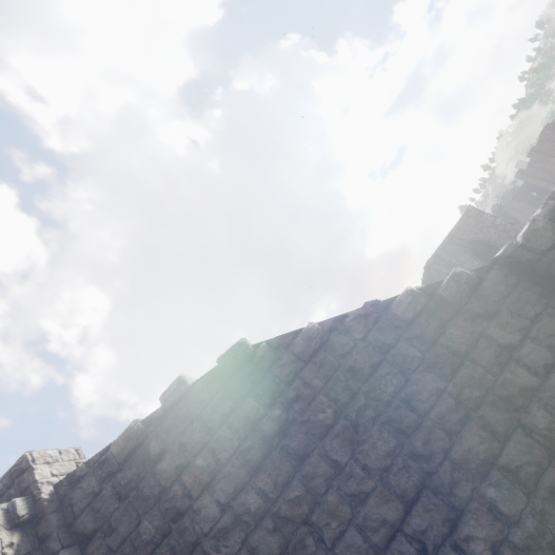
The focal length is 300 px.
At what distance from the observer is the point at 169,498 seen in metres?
5.21

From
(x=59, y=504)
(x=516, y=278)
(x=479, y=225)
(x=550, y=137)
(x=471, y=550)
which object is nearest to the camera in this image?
(x=471, y=550)

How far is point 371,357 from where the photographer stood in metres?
5.25

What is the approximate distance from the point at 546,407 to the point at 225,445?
16.1 feet

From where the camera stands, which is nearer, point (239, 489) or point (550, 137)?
point (239, 489)

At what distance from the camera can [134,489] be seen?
5451mm

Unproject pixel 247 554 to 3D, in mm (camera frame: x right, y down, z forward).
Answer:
(-421, 4016, 4561)

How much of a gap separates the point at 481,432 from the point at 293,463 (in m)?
2.80

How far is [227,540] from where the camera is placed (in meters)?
4.71

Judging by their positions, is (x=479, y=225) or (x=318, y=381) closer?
(x=318, y=381)

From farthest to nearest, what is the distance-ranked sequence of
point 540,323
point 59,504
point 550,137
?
point 550,137
point 59,504
point 540,323

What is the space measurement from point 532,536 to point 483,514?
529 millimetres

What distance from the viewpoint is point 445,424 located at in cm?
454

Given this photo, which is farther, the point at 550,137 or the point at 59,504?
the point at 550,137

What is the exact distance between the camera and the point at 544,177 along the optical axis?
5114 centimetres

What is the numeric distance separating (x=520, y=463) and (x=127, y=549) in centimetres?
605

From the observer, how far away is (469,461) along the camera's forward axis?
14.0ft

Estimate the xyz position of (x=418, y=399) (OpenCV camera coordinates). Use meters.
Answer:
(2.21, 1.91, 4.78)

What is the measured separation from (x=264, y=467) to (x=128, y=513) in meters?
2.50

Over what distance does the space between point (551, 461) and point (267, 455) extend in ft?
12.9

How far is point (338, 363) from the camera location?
17.6ft

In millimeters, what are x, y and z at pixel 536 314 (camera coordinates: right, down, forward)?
(4183, 601, 4847)

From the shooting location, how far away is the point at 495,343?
4.82 meters
